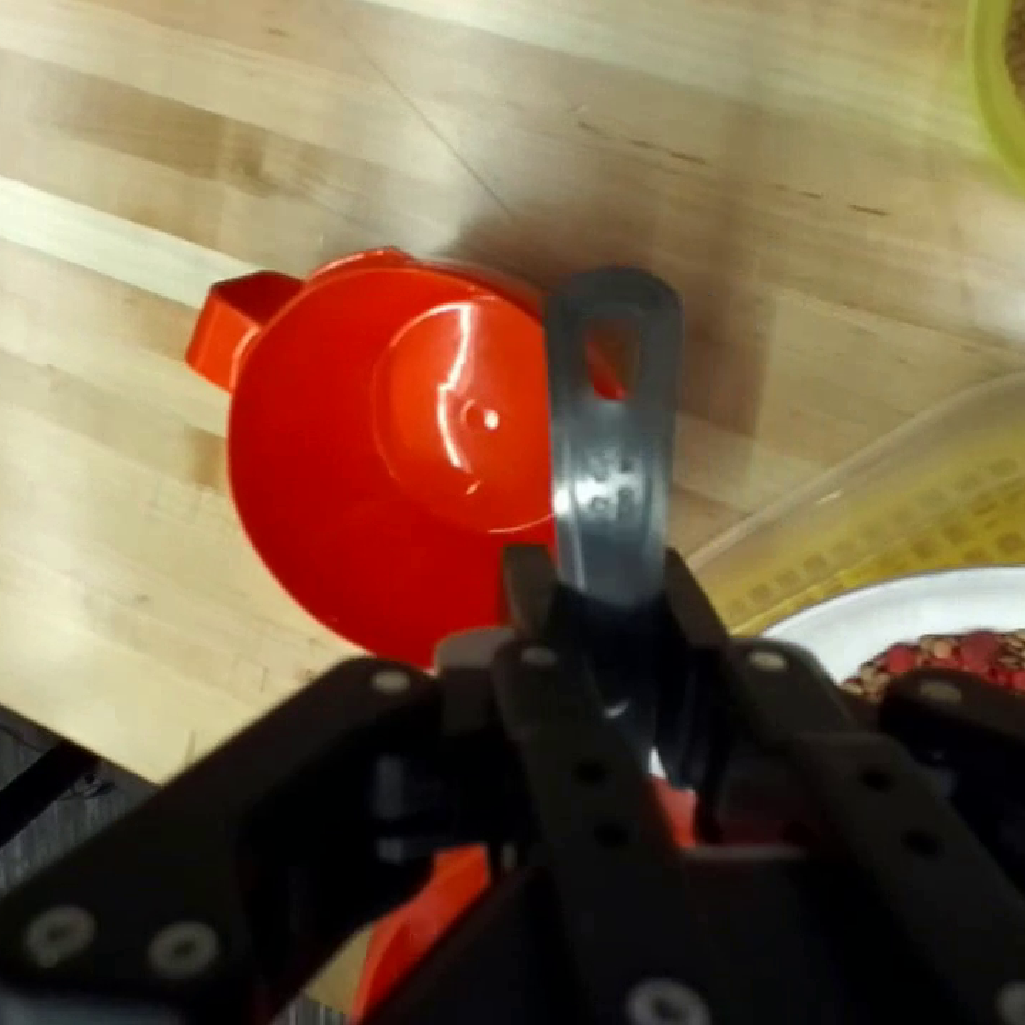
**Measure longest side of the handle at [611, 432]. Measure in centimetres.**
5.0 cm

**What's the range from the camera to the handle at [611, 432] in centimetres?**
14.6 cm

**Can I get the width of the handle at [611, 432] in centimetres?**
1.7 cm

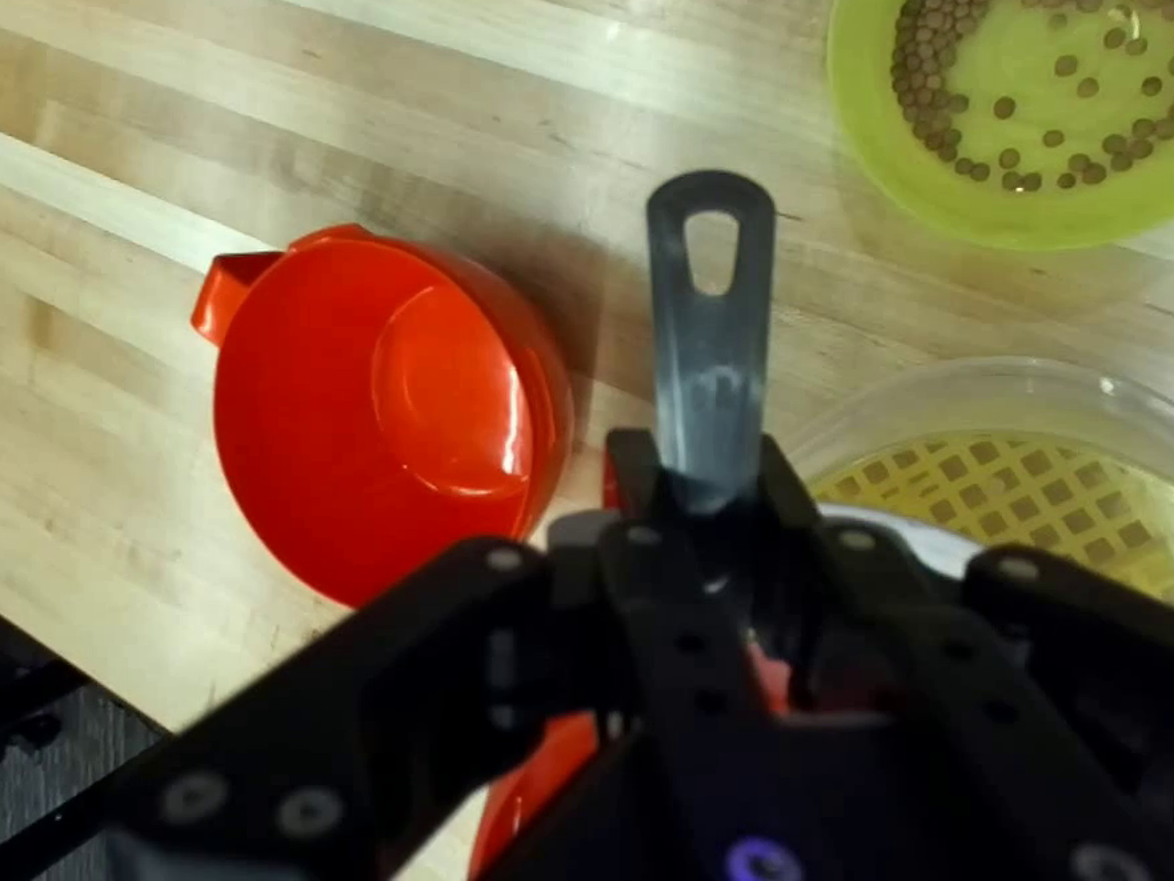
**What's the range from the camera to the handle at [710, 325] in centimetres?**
14.3 cm

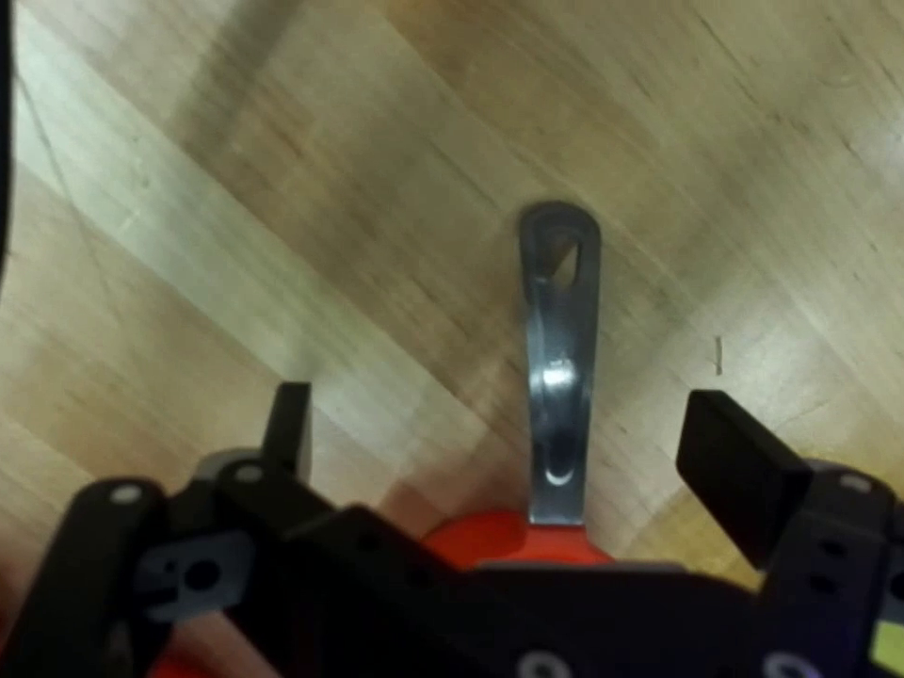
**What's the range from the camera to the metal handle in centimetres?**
16.7 cm

